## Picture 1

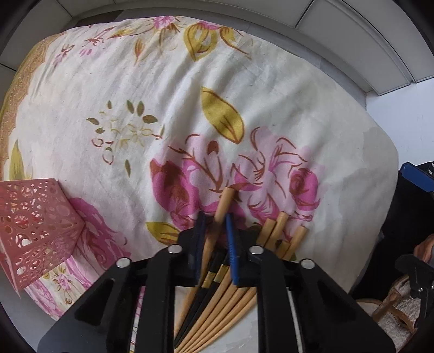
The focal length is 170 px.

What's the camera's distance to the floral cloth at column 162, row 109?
It's about 119 mm away.
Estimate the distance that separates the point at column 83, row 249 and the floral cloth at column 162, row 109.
Just about 166 mm.
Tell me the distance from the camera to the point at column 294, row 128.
Maybe 123 mm.
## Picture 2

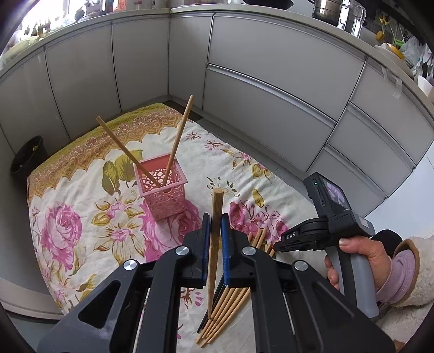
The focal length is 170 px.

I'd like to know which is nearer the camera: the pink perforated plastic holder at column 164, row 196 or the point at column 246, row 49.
Looks like the pink perforated plastic holder at column 164, row 196.
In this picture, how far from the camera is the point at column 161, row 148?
Estimated at 439 mm.
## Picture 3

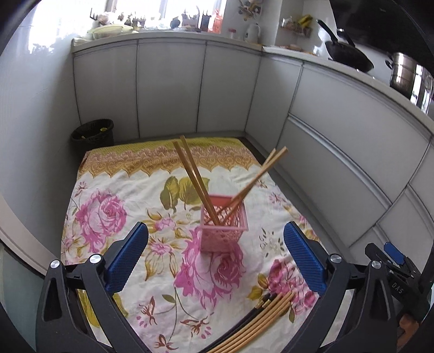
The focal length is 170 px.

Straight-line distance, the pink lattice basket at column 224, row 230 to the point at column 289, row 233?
roughly 166 mm
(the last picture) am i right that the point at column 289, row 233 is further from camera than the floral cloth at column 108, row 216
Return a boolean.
False
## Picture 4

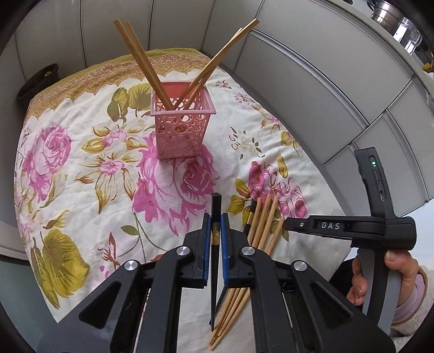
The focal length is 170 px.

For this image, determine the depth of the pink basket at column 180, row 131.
209 mm or so.
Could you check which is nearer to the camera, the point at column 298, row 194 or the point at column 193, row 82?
It looks like the point at column 193, row 82 is nearer.
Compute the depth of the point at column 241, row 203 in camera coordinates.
Somewhere near 255 mm.
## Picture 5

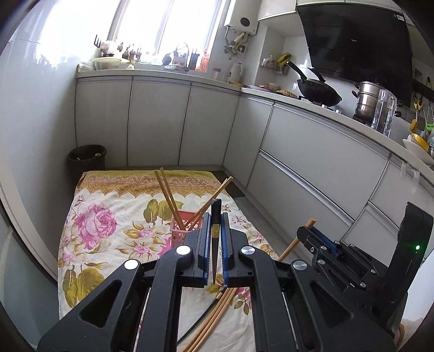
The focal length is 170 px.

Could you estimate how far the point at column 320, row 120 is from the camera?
Estimated at 654 mm.
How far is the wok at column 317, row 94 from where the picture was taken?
Looks like 809 mm.
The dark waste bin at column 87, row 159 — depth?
688 mm or so.
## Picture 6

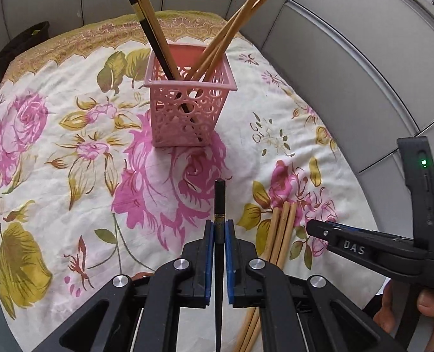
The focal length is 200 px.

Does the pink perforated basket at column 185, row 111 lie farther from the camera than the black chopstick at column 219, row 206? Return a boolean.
True
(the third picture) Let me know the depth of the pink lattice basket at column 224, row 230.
I'd say 262 mm.
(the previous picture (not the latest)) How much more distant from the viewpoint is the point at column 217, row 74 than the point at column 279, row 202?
The point at column 217, row 74 is farther by 569 mm.
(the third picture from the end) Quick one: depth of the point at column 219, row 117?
Estimated at 333 mm.
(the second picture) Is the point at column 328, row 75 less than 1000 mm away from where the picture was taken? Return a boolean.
True
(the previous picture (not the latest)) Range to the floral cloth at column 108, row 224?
Depth: 405 mm.
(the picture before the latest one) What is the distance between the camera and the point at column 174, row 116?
It's 1090 mm away.
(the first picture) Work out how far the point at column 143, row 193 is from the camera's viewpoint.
That's 123 mm.
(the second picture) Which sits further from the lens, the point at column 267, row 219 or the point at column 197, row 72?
The point at column 197, row 72 sits farther back.
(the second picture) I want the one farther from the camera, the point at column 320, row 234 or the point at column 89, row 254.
The point at column 89, row 254, by depth.
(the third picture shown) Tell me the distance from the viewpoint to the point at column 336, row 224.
655 mm, roughly.
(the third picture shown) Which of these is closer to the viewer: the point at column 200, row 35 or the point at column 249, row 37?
The point at column 200, row 35 is nearer the lens.
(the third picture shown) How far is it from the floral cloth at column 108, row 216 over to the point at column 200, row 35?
~1002 mm
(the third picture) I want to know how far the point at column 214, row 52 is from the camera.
The camera is 814 mm from the point at column 214, row 52.
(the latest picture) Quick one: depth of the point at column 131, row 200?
The camera is 195 mm from the point at column 131, row 200.
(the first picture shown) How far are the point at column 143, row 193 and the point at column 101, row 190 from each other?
My estimate is 44 mm.
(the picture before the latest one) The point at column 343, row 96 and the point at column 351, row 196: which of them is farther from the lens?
The point at column 343, row 96 is the more distant one.
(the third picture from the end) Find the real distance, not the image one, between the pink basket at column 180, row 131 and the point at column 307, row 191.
Around 260 mm, point to point.
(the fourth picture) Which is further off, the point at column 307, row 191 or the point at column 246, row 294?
I'd go with the point at column 307, row 191.
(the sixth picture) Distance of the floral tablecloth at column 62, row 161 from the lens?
I'd estimate 186 mm.
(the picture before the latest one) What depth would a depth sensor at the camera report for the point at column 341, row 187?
It's 587 mm away.
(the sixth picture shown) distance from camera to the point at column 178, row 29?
It's roughly 347 mm from the lens.
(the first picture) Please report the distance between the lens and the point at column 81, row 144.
Estimated at 120 mm.
